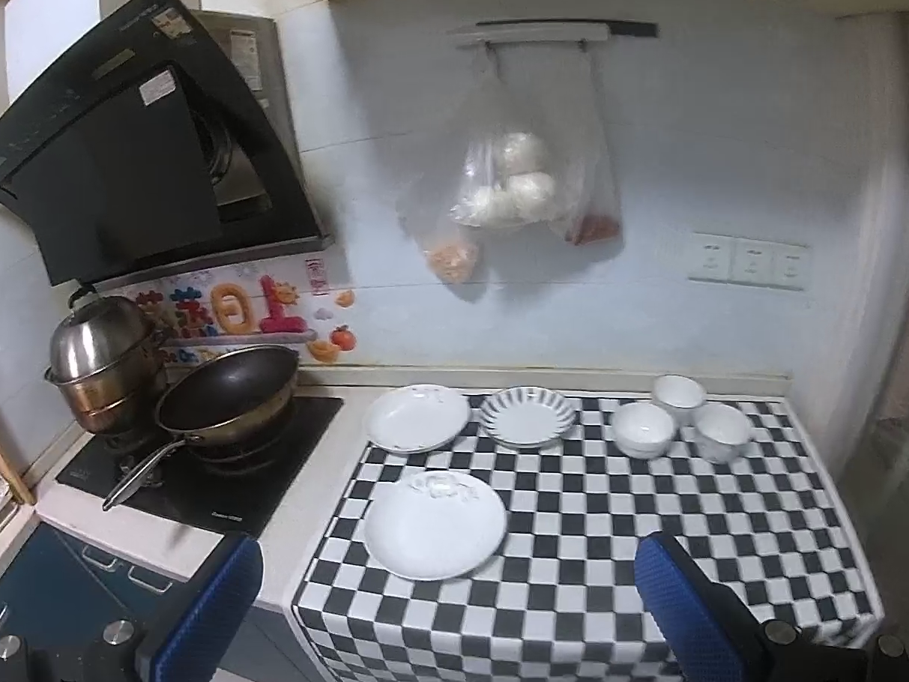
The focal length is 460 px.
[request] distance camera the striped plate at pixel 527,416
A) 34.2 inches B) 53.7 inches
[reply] A)
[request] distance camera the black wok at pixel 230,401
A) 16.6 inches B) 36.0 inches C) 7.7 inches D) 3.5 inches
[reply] B)
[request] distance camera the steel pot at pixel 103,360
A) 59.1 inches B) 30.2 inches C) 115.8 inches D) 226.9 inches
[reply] B)
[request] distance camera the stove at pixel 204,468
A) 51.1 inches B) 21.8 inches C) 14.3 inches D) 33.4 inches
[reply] D)
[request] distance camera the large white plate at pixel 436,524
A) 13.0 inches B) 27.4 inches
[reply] B)
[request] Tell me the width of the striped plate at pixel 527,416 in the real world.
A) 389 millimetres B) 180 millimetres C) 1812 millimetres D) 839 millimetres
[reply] B)
